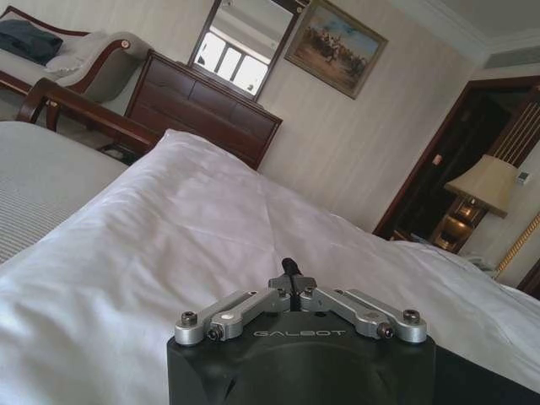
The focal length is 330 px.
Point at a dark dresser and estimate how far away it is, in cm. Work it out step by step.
Location: (175, 97)
Opposite edges: (137, 82), (266, 150)
Apparent size = sqrt((266 - 137)^2 + (150 - 82)^2) = 146 px
Real size: about 114.5 cm
Distance = focal length * real size / apparent size = 330 * 114.5 / 146 = 258.8 cm
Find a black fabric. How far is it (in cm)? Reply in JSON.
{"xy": [32, 44], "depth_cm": 235.1}
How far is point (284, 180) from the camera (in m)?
3.47
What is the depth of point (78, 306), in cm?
29.1
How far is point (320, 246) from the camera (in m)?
0.83
